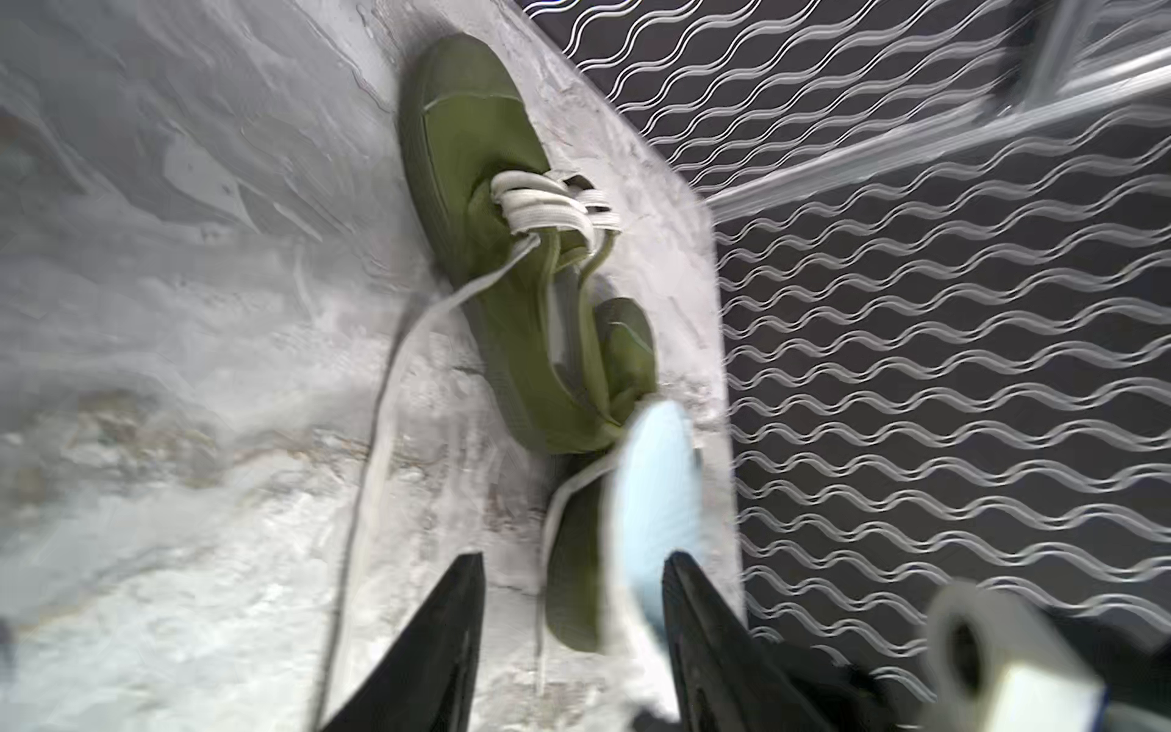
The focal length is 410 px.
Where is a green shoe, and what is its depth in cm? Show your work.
Pixel: (567, 379)
Edge pixels: (448, 275), (607, 209)
Apparent size = sqrt((607 - 448)^2 + (275 - 209)^2) = 172 px
Actual size ≈ 10.5 cm
Distance = focal length * actual size / apparent size = 410 * 10.5 / 172 = 25.0 cm
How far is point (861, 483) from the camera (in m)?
0.591
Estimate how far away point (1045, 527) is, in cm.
48.0
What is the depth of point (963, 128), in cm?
55.1
